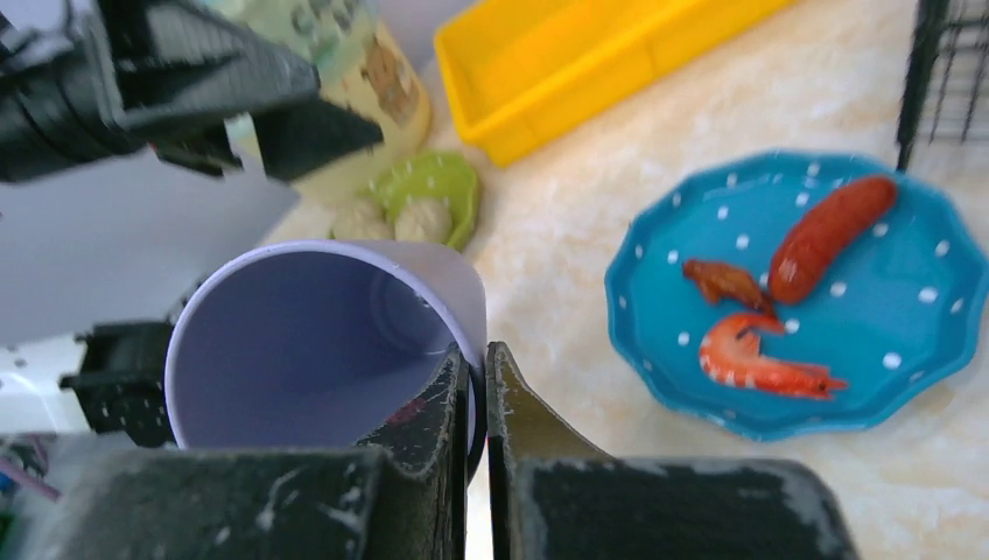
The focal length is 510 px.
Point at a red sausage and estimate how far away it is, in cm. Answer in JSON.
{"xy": [856, 204], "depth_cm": 28.6}
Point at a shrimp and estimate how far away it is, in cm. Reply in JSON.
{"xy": [736, 366], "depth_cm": 28.4}
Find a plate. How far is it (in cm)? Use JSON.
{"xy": [884, 326], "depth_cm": 26.8}
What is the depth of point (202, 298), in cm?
12.7
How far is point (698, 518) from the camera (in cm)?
3.2
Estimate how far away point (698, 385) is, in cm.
29.7
